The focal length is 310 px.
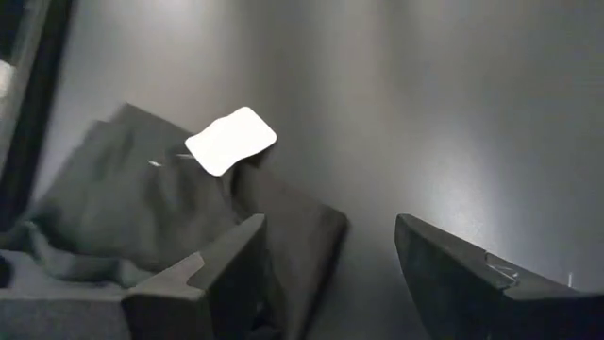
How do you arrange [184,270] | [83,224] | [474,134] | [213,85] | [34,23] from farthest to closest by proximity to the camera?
[34,23]
[213,85]
[83,224]
[474,134]
[184,270]

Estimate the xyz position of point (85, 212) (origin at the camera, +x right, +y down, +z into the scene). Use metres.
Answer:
(-0.141, 0.025, 0.195)

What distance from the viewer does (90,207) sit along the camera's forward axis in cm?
19.6

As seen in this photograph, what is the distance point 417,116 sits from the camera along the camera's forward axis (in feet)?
0.59

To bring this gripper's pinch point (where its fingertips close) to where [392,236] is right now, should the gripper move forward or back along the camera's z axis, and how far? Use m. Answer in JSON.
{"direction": "forward", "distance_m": 0.057}

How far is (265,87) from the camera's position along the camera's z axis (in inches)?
8.51

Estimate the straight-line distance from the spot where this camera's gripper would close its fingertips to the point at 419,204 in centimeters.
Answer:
7.9

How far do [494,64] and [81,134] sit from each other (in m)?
0.31

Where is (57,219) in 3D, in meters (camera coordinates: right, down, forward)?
(-0.175, 0.033, 0.213)

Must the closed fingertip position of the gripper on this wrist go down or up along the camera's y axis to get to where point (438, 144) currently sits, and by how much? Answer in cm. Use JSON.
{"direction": "up", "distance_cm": 3.6}

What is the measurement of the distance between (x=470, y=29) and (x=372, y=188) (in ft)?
0.38

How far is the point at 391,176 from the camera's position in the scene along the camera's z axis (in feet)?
0.58

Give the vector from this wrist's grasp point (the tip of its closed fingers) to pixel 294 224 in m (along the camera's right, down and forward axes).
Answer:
(-0.016, 0.010, 0.062)

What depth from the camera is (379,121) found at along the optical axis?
187 mm

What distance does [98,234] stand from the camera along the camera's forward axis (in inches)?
7.45

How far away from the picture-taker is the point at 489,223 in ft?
0.51

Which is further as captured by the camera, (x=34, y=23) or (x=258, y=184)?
(x=34, y=23)

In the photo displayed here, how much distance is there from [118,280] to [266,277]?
86 mm

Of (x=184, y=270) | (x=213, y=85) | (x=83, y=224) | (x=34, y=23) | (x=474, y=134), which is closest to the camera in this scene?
(x=184, y=270)

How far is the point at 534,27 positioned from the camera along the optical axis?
0.18 meters

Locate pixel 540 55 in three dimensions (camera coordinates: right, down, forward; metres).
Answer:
(0.134, -0.067, 0.172)

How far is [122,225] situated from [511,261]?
0.722 ft

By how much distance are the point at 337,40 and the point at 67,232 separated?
0.22 meters

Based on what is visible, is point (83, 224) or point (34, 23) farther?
point (34, 23)

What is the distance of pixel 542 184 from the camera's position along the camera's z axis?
15.4 centimetres

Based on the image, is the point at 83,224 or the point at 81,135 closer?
the point at 83,224

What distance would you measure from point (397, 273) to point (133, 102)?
23.5 cm
